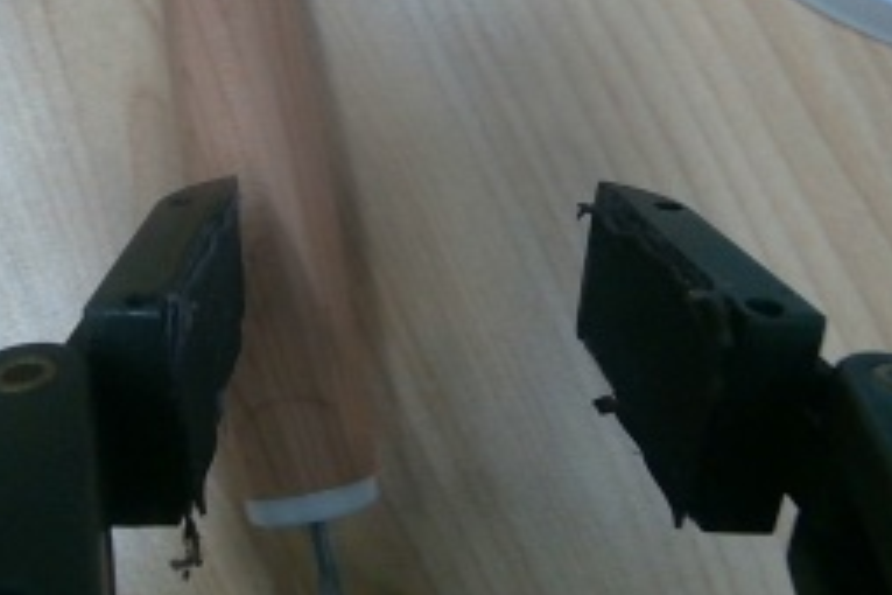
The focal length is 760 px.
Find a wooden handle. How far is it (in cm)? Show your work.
Pixel: (250, 82)
Edges: (186, 163), (327, 141)
Apparent size = sqrt((327 - 186)^2 + (163 - 141)^2) = 143 px
True size ≈ 2.3 cm
Distance from the camera = focal length * true size / apparent size = 760 * 2.3 / 143 = 12.2 cm
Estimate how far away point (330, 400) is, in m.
0.113
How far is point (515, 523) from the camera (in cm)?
13.7
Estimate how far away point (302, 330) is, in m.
0.114
